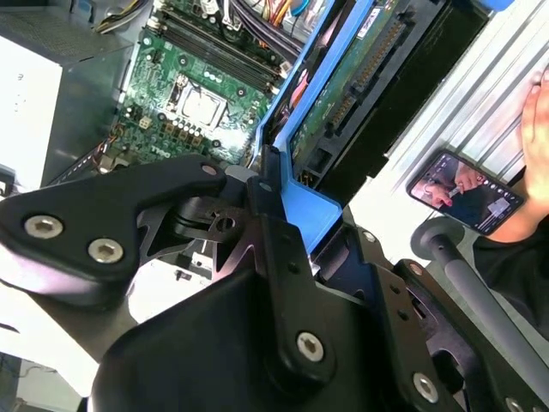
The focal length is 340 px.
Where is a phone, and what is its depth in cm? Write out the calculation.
Position in the image: (452, 186)
Opposite edges: (452, 217), (479, 169)
Size in pixels = √((479 − 452)² + (217 − 169)²) = 55 px
Physical size ≈ 8.0 cm
Depth = focal length × physical size ÷ size in pixels = 340 × 8.0 ÷ 55 = 49.5 cm
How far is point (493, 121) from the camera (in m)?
0.435
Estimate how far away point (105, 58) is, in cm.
33.5
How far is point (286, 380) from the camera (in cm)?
6.0
